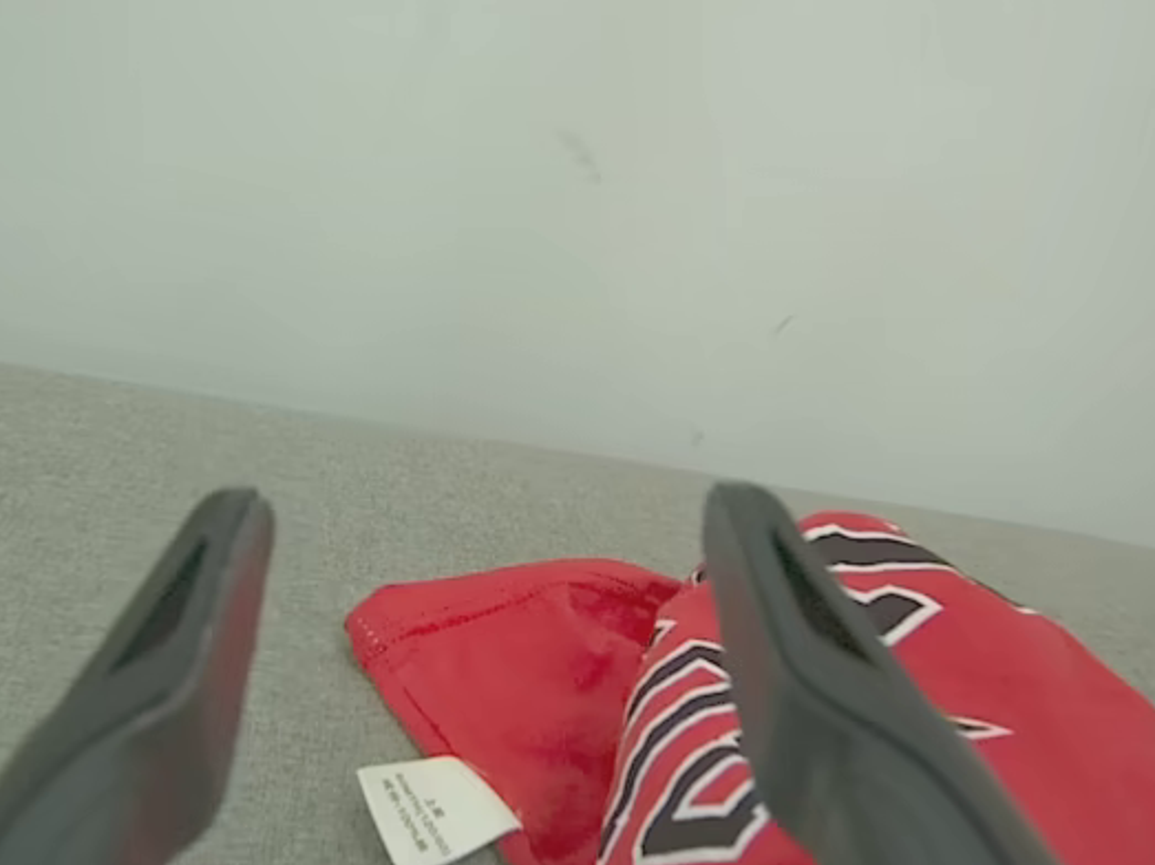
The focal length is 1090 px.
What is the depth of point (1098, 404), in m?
0.706
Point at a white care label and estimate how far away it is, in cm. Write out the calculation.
Location: (433, 802)
Edge pixels: (378, 826), (484, 781)
Span in the image = sqrt((484 - 378)^2 + (826 - 781)^2) = 115 px
Physical span ≈ 2.5 cm
Depth = focal length * physical span / span in the image = 1090 * 2.5 / 115 = 23.7 cm
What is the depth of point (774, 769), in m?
0.079
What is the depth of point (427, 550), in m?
0.339
